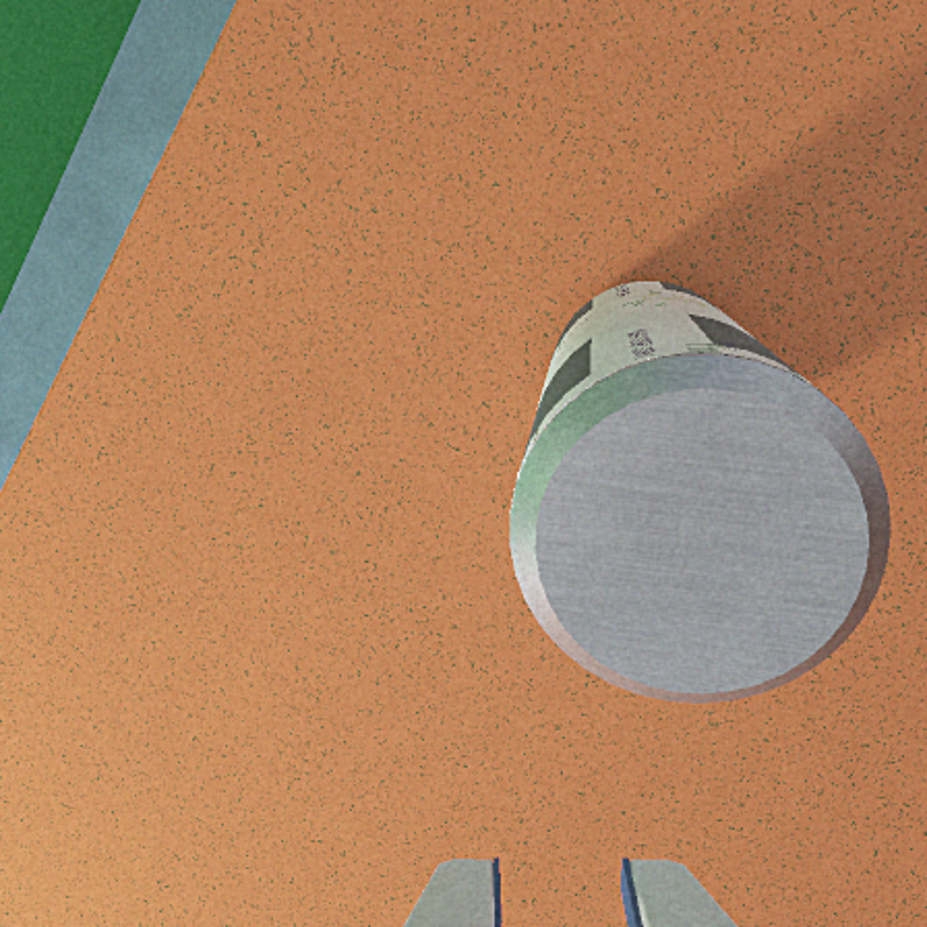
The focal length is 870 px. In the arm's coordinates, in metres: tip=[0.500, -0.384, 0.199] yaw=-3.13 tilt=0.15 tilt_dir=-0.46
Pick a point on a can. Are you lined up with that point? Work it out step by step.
Can: at (692, 503)
Where the gripper would land: (580, 479)
Gap right in the picture: about 0.016 m
Gap up in the picture: about 0.039 m (measured in the arm's xy plane; from this camera angle, the point appears below the landing spot)
Picture right, in the arm's axes = (cos(yaw), sin(yaw)) = (cos(-3.13), sin(-3.13)) = (-1.000, -0.012)
Picture up, in the arm's axes = (-sin(yaw), cos(yaw)) = (0.012, -1.000)
Move = gap right * picture right + gap up * picture up = 0.016 * (-1.000, -0.012) + 0.039 * (0.012, -1.000) = (-0.016, -0.039) m
New position = tip + move = (0.500, -0.384) + (-0.016, -0.039) = (0.484, -0.423) m
Distance to move = sqrt((-0.016)^2 + (-0.039)^2) = 0.042 m
Lined up (within 0.02 m)? 0.042 >= 0.02, so no
